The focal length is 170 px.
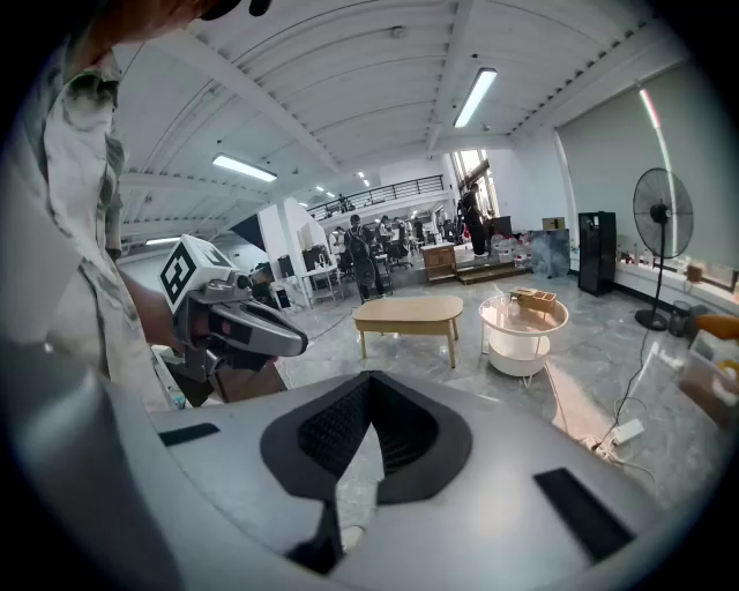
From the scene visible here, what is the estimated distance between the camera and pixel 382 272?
379.0cm

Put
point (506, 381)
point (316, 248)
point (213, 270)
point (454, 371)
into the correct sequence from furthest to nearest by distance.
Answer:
point (316, 248) → point (454, 371) → point (506, 381) → point (213, 270)

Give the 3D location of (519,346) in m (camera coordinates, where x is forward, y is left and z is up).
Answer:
(1.044, -1.112, -0.432)

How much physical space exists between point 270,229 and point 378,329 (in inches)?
183.89

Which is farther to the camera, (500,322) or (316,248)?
(316,248)

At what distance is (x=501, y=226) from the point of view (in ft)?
11.786

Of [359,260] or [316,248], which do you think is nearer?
[359,260]

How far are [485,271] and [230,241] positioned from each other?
311.19 inches

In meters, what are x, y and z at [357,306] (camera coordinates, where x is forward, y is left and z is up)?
(3.460, 0.268, -0.341)

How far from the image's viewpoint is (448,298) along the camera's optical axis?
5.124ft

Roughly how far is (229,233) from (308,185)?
4.069 meters

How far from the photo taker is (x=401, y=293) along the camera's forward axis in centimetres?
363.8

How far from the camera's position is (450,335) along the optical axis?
129.2 centimetres

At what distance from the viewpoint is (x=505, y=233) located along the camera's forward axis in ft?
11.784

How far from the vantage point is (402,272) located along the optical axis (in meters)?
4.071

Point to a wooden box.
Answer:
[534, 301]

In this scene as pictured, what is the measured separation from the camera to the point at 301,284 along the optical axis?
3988 mm

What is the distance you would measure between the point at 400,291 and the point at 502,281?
6.895ft
